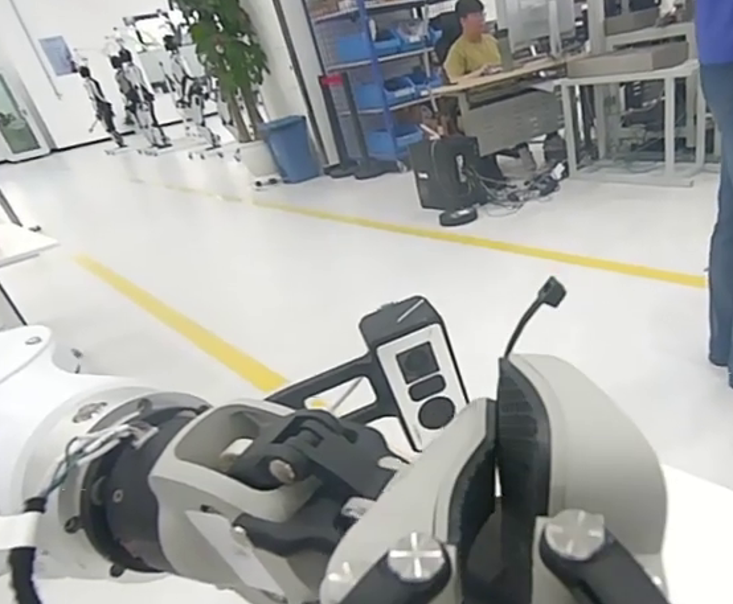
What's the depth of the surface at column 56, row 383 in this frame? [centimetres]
It's roughly 26.1 centimetres from the lens.
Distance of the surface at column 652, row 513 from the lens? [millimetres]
Maybe 86 millimetres.
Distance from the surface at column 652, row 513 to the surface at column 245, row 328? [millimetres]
They're about 3020 millimetres apart.
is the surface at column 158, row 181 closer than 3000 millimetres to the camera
no
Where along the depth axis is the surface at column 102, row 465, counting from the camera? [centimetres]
About 22.0 centimetres from the camera.
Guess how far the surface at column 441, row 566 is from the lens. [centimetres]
Close to 7.8 centimetres.
